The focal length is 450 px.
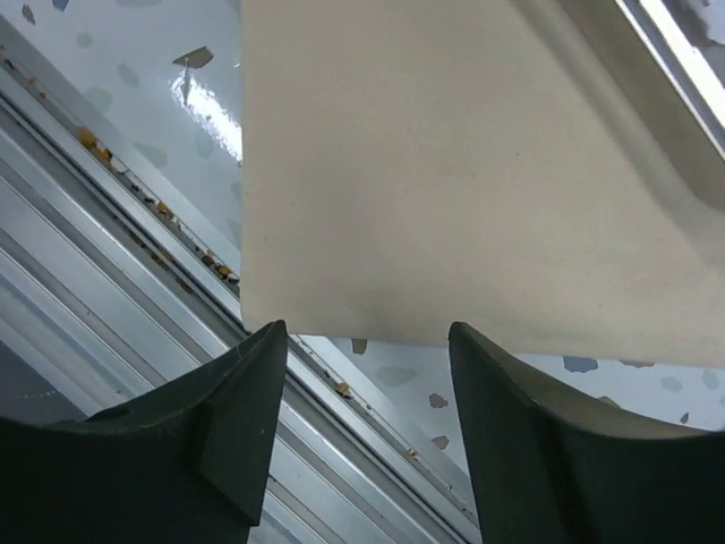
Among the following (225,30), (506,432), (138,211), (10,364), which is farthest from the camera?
(10,364)

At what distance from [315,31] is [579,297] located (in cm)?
16.8

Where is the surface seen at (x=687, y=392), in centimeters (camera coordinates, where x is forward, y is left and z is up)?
(21.7, -15.5, -5.6)

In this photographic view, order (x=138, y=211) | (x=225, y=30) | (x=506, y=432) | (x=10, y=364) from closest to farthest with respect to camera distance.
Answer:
(x=506, y=432), (x=225, y=30), (x=138, y=211), (x=10, y=364)

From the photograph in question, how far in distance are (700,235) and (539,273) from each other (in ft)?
0.235

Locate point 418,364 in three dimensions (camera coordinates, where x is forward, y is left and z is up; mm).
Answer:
(224, -23, -43)

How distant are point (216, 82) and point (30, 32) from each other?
8.7cm

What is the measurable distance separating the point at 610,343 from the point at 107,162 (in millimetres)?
256

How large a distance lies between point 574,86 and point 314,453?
21.6 cm

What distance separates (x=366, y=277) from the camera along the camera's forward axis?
0.214 m

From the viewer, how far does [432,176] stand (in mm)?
200

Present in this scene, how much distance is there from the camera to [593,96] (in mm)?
186

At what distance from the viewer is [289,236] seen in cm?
21.2

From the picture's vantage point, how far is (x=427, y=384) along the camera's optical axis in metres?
0.226

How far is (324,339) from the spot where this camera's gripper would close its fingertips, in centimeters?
7.9

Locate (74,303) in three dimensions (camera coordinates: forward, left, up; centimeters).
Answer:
(22.7, 15.3, -1.2)

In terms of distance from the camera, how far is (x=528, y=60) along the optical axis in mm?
185

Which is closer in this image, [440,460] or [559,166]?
[559,166]

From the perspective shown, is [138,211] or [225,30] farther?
[138,211]

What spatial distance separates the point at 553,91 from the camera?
0.614 feet

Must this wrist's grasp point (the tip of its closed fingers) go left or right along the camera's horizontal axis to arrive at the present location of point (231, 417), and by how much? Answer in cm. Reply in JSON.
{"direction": "left", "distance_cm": 2.7}

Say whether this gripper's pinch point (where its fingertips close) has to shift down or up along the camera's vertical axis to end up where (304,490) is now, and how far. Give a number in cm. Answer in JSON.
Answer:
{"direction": "down", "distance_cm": 9.8}

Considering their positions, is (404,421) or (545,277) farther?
(404,421)

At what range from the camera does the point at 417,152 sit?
19.8 centimetres

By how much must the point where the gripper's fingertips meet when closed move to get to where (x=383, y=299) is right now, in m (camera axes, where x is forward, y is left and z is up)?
(0.067, -0.007, 0.008)

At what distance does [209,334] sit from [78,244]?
7.8 centimetres

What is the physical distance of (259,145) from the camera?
0.203 m
